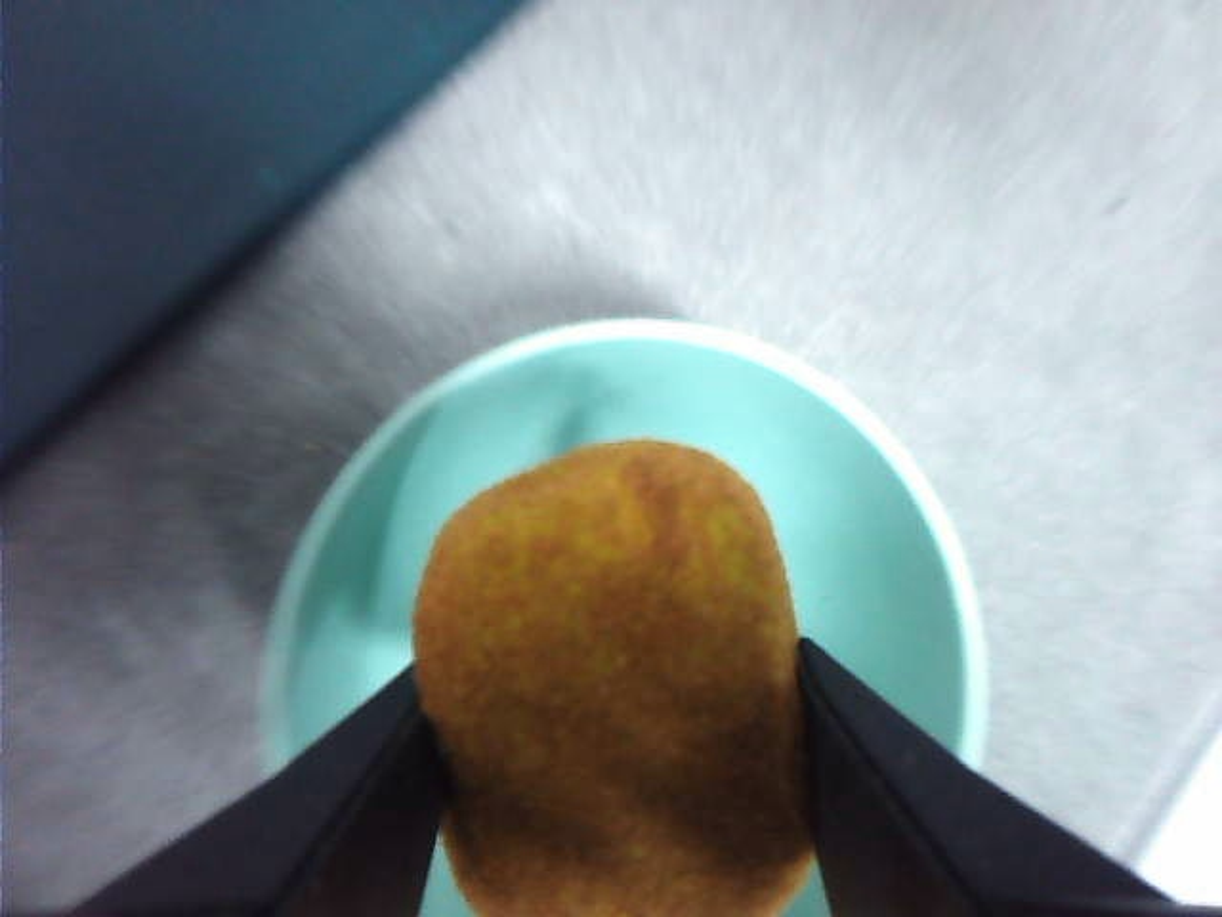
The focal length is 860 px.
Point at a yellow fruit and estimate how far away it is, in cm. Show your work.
Location: (608, 635)
Opposite edges: (422, 696), (795, 672)
Size in pixels = √((795 − 422)² + (696 − 672)²) = 374 px
Actual size ≈ 4.4 cm
Depth = focal length × actual size ÷ size in pixels = 860 × 4.4 ÷ 374 = 10.1 cm
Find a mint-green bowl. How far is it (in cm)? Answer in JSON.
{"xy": [881, 581], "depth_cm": 17.2}
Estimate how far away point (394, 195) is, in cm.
20.3
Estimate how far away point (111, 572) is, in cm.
18.3
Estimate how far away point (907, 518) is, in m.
0.161
